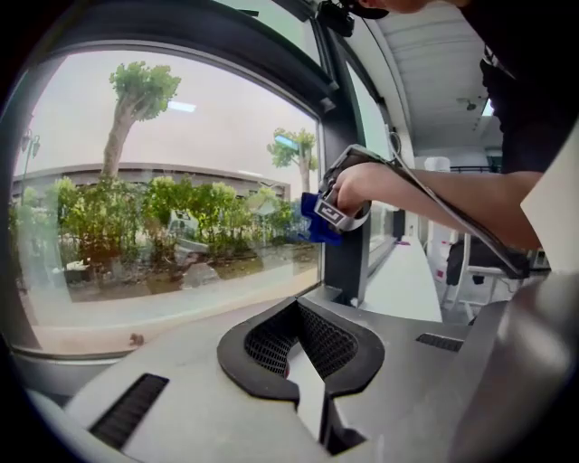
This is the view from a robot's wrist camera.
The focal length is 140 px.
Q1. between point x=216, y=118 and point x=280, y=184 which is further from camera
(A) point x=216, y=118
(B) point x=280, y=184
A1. B

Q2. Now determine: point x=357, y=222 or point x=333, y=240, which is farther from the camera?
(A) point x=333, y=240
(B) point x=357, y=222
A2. A

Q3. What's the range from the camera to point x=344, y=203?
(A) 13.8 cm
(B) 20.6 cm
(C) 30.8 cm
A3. B

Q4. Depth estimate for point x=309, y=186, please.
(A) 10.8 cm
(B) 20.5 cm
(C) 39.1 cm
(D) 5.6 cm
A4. C

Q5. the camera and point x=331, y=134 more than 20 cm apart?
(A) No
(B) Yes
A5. B

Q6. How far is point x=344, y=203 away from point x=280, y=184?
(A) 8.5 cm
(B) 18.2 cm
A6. B

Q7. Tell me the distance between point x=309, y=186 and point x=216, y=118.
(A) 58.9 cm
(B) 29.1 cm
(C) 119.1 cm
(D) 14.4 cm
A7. B

